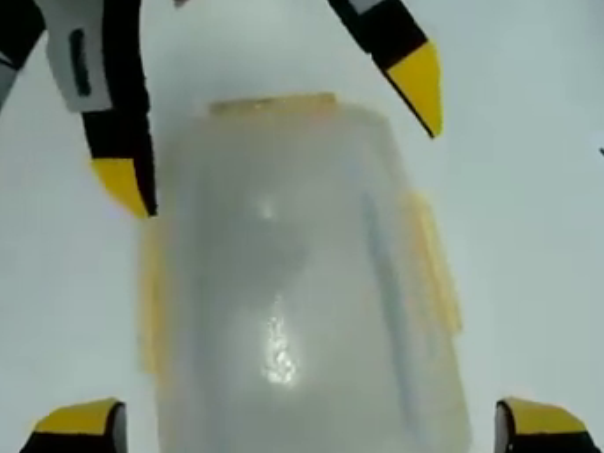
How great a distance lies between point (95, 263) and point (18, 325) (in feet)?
0.241

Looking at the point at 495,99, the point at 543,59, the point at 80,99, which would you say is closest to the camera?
the point at 80,99

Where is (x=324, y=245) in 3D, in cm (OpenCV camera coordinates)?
(1.3, 1.1, 21.8)

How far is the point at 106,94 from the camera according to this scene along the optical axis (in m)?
0.122

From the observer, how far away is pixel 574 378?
0.176 m

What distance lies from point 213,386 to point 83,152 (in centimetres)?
20.1

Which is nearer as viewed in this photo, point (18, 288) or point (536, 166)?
point (18, 288)

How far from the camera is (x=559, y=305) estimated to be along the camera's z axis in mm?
200

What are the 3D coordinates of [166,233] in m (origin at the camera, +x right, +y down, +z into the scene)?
(-0.084, 0.004, 0.220)

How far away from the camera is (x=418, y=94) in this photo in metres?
0.130

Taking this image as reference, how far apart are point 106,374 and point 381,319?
159 mm

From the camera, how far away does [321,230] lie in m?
0.223

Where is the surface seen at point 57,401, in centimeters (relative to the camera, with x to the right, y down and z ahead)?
(-14.5, 10.3, 16.8)

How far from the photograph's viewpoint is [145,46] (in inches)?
12.31

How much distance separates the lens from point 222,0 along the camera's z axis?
352 mm

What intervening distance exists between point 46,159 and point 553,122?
0.443 meters

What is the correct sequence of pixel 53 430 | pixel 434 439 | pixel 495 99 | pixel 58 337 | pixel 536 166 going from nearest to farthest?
pixel 53 430, pixel 434 439, pixel 58 337, pixel 536 166, pixel 495 99

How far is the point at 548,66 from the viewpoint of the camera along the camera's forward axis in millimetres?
323

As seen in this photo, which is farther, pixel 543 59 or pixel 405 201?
pixel 543 59

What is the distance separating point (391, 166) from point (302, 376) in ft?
0.483

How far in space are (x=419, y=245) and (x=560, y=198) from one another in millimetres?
135

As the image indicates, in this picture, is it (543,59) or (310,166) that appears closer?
(310,166)

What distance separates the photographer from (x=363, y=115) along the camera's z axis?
0.268 m
